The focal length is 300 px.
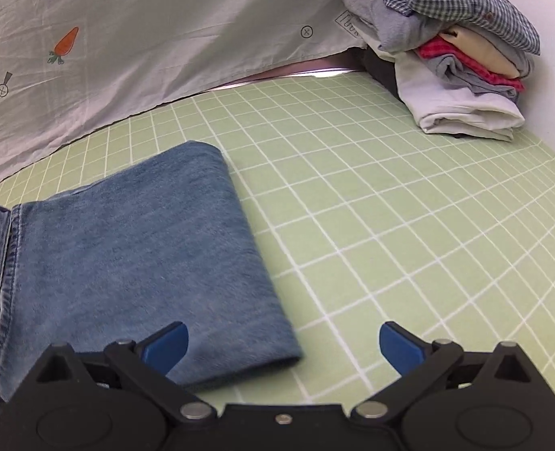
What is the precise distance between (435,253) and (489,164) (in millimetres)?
223

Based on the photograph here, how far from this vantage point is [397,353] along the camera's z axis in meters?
0.100

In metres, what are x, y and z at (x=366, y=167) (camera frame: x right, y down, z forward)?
(0.097, -0.065, 0.318)

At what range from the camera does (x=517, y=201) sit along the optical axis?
0.287 m

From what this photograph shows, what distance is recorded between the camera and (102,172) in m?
0.333

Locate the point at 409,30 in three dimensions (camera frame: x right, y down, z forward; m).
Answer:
(0.178, -0.276, 0.325)

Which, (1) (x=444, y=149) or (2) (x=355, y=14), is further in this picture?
(2) (x=355, y=14)

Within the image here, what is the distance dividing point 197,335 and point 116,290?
3.19 inches

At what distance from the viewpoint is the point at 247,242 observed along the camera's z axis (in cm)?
20.8

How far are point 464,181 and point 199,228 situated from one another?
0.299m

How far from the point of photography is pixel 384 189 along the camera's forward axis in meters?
0.292

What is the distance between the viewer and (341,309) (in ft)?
0.659

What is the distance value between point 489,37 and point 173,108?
514mm

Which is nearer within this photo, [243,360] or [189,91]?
[243,360]

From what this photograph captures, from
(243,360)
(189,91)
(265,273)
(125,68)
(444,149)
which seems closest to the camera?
(243,360)

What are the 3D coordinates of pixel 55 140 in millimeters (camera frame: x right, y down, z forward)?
(-383, -156, 402)

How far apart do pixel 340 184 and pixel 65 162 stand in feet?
1.285

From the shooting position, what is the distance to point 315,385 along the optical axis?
163 millimetres

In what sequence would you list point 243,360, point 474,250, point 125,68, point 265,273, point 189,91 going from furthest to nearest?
point 189,91, point 125,68, point 474,250, point 265,273, point 243,360

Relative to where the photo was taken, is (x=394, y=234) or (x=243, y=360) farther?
(x=394, y=234)

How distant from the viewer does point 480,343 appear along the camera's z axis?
173 mm

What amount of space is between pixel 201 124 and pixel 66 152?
0.234 meters

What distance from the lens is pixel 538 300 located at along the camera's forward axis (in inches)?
7.56
